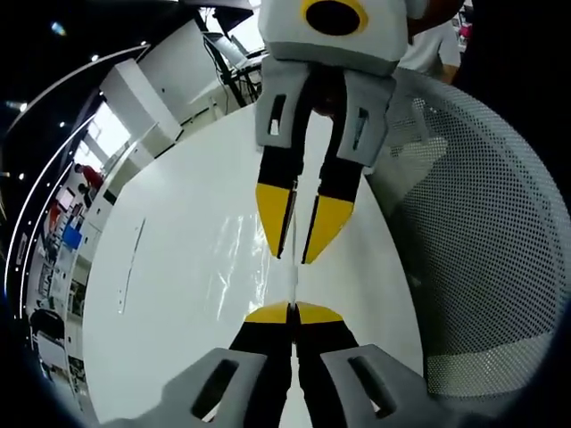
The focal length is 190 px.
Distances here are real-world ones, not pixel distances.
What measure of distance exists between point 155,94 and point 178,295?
4.772 metres

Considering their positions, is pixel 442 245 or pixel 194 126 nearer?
pixel 442 245

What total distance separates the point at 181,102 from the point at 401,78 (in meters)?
5.155

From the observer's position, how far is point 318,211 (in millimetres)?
124

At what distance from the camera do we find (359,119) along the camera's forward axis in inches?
4.15

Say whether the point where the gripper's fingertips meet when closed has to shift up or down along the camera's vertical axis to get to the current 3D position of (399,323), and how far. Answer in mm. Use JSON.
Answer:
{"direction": "down", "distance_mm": 66}

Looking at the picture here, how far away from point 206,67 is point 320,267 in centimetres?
488.0

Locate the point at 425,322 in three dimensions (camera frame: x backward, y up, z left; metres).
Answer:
(-0.170, -0.142, -0.176)

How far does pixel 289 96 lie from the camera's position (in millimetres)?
106

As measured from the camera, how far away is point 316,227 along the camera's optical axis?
12.7 centimetres

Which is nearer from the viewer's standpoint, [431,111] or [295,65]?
[295,65]

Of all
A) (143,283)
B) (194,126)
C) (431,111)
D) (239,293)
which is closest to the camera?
(431,111)

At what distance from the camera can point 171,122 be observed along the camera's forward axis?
3.337 m

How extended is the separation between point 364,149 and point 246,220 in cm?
23.5

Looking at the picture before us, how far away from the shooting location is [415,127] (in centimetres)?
18.2

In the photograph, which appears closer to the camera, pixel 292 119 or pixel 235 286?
pixel 292 119

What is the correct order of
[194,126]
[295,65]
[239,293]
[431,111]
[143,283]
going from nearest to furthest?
[295,65], [431,111], [239,293], [143,283], [194,126]

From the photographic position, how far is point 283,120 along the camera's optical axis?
0.368 feet

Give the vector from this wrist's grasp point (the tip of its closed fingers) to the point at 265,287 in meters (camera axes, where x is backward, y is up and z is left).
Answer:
(-0.106, -0.044, 0.030)

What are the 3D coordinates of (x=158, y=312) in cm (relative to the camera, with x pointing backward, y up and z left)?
(-25.8, -18.7, 25.3)

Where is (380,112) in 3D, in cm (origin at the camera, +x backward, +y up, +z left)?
(-9.8, 6.5, -5.7)

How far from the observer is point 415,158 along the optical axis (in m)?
0.196

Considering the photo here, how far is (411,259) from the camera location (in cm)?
21.5

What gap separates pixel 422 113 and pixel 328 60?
161 mm

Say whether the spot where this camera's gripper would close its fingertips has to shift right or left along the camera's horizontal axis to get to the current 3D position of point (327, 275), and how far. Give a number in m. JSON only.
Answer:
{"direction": "right", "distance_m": 0.046}

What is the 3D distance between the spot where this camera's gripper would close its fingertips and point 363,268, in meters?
0.117

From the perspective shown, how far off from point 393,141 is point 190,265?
38.3cm
